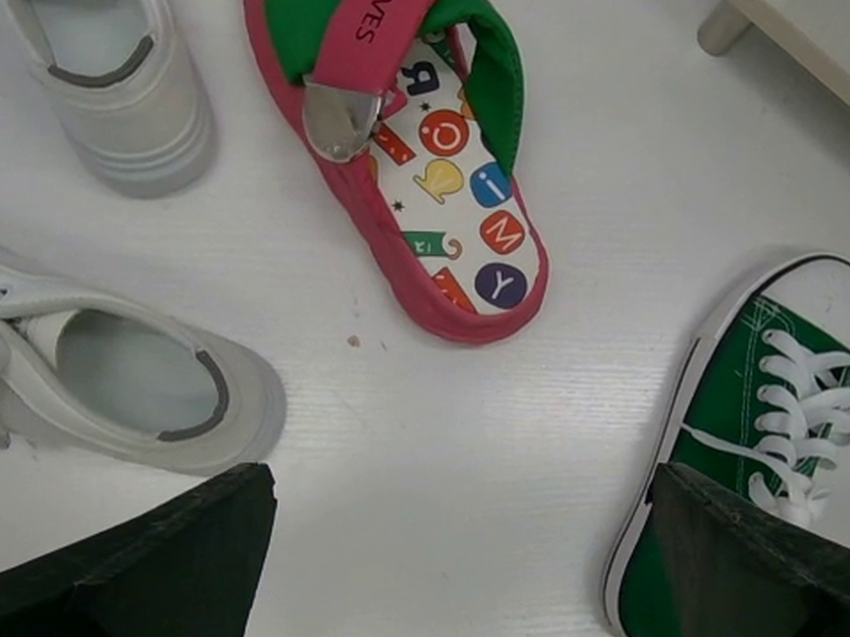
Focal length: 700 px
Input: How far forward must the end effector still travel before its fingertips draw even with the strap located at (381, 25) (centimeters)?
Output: 25.1
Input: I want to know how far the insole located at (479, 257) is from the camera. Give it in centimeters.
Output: 36.1
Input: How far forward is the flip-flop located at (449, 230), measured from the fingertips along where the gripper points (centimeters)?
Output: 21.2
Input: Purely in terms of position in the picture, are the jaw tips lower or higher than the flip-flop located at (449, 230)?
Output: lower
